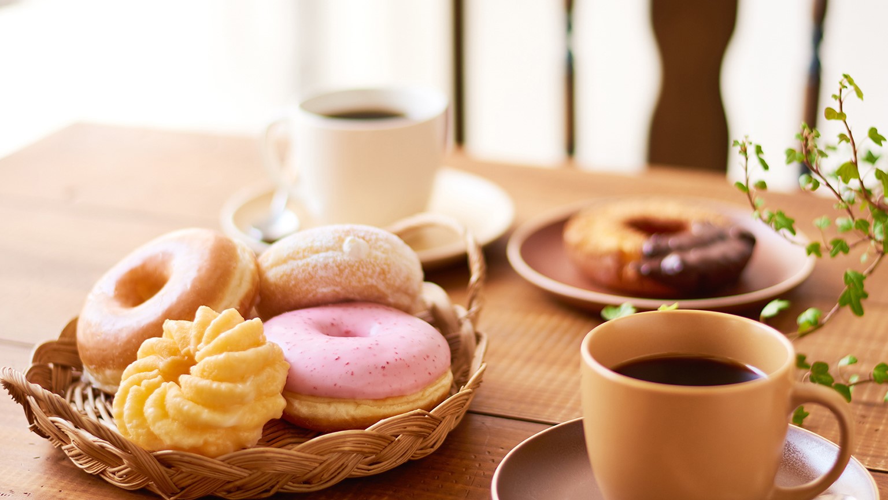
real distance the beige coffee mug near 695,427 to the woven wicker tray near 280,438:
8.1 inches
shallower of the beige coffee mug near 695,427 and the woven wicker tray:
The beige coffee mug
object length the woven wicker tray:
7.4 inches
